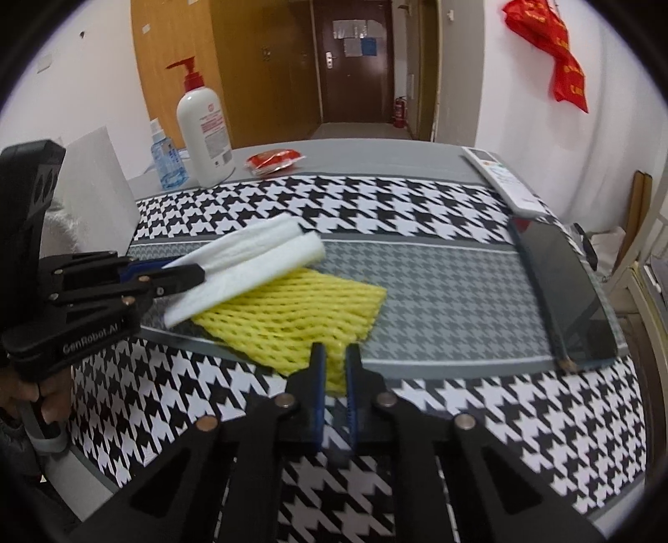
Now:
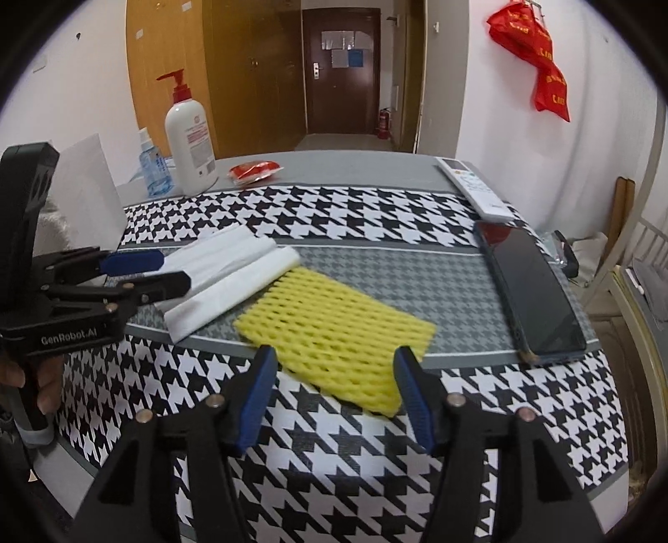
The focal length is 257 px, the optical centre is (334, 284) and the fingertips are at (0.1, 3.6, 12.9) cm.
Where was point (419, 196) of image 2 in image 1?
[449, 188]
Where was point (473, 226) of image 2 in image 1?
[507, 221]
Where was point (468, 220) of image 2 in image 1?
[501, 215]
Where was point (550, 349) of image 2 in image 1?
[585, 356]
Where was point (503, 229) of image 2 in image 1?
[537, 225]
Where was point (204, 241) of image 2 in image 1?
[222, 235]
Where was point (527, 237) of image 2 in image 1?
[558, 234]
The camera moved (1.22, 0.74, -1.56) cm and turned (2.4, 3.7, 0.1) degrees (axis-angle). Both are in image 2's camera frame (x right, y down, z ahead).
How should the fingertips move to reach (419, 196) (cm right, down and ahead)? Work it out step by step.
Match in image 1: (449, 188)
Lens distortion: too large to triangulate
Estimated depth ≈ 29.7 cm
Right of the camera ≈ 10.7 cm
Down from the camera ≈ -11.0 cm
From the fingertips = (right, down, depth) − fingertips = (10.7, -11.0, 29.7) − (0.1, 3.6, 12.9) = (10.6, -14.6, 16.8) cm
Would the fingertips close on that exact spot? no
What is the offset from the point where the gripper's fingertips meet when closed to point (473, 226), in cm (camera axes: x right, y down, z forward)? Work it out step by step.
Match in image 1: (507, 221)
Lens distortion: too large to triangulate
Estimated depth ≈ 23.9 cm
Right of the camera ≈ 14.8 cm
Down from the camera ≈ -6.2 cm
From the fingertips = (right, down, depth) − fingertips = (14.8, -6.2, 23.9) − (0.1, 3.6, 12.9) = (14.7, -9.8, 11.0) cm
Would the fingertips close on that exact spot? no
